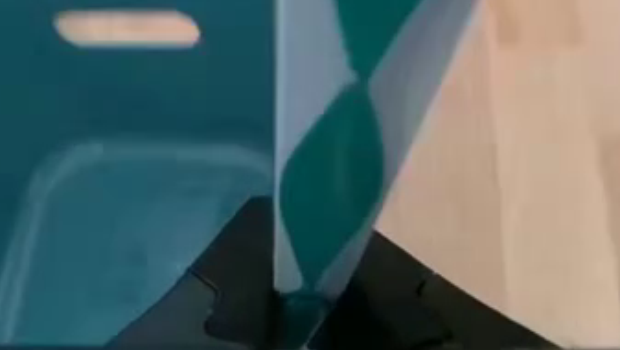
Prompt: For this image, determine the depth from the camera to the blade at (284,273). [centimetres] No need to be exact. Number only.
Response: 8

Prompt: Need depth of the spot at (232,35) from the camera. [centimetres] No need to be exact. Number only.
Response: 23

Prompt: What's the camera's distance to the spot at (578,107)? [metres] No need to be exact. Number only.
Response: 0.30

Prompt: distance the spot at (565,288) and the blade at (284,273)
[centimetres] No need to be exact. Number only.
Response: 22

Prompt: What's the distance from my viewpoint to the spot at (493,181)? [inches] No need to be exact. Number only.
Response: 11

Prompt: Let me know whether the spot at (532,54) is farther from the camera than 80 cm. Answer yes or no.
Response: No.

